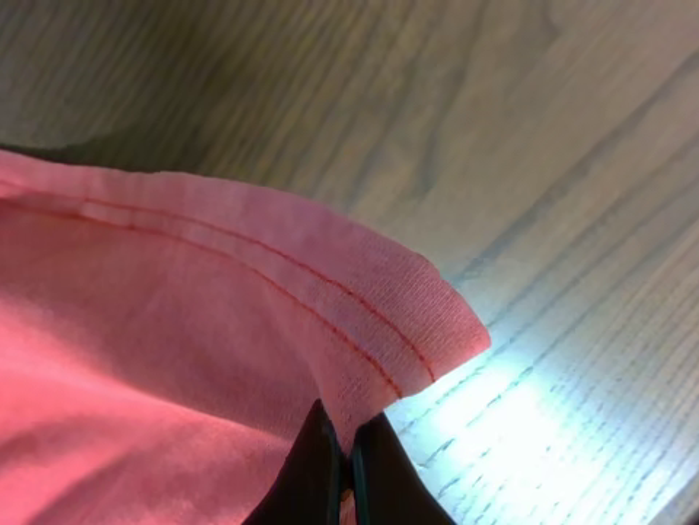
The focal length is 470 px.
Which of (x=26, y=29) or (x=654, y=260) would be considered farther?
(x=654, y=260)

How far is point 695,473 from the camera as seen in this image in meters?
0.220

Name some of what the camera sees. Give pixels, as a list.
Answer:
- double-stitched hem (361, 314)

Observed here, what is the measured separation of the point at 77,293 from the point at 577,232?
0.642 ft

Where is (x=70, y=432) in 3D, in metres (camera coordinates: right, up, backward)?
(-0.106, -0.065, -0.177)

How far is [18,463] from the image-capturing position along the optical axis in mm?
180

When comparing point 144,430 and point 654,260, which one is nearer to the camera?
point 144,430

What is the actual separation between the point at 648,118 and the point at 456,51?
0.083 meters

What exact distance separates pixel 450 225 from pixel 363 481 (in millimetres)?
141

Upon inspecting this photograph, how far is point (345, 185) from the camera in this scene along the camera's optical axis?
0.186 m

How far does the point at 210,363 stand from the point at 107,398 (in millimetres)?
42

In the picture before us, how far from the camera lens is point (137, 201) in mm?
175

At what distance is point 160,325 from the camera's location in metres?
0.169

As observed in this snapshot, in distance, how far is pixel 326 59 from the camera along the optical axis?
17.8 centimetres

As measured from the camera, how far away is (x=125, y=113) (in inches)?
6.91

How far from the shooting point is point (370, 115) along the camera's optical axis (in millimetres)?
182

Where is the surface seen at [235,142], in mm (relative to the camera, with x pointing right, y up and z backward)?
(-44, 46, -180)
